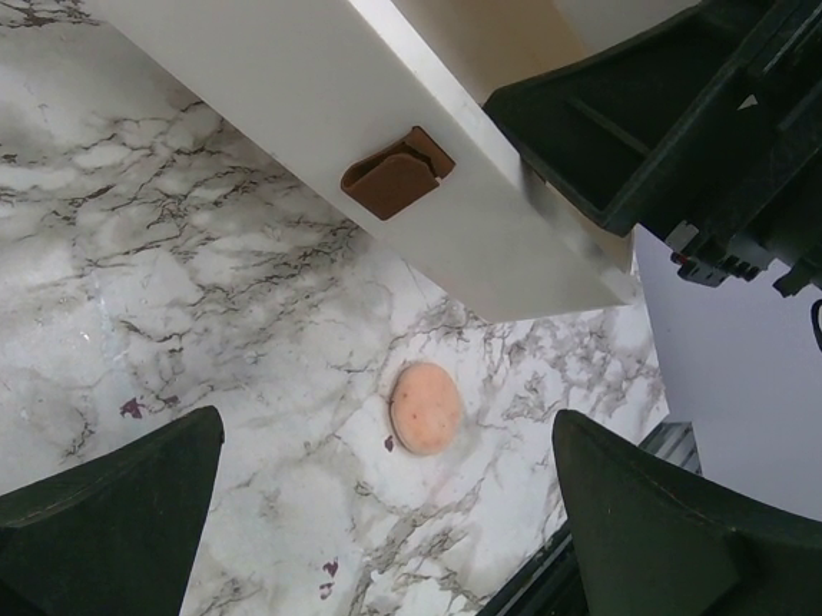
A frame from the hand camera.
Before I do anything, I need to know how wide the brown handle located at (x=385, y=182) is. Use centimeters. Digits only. 2.1
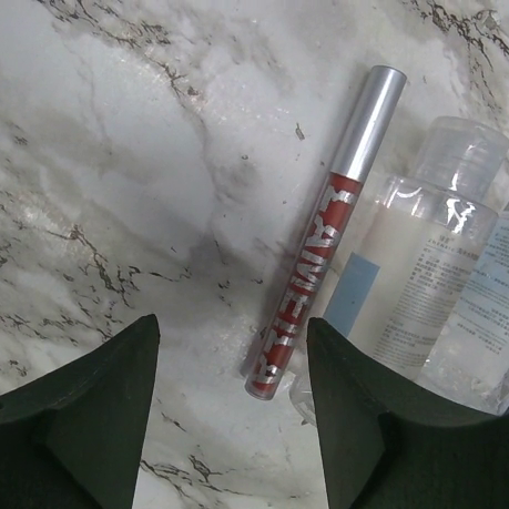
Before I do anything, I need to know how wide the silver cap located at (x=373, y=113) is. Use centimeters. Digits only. 1.3
